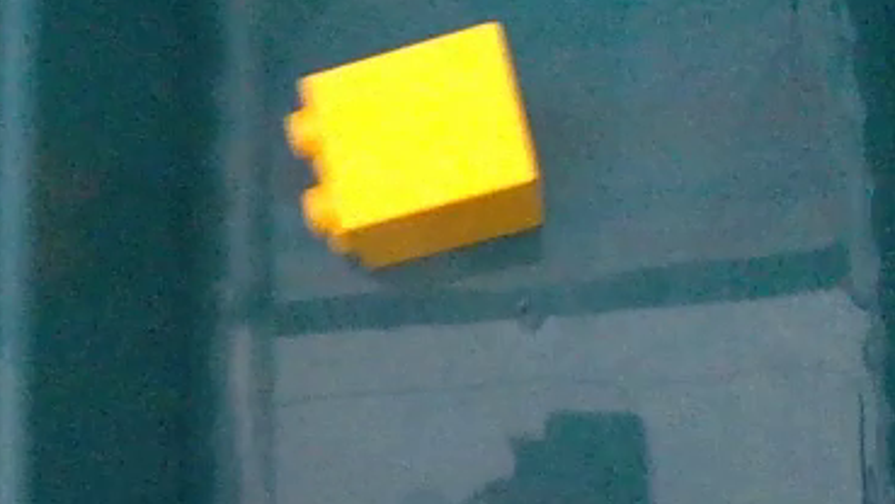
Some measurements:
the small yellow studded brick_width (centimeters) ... 4
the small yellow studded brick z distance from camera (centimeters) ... 17
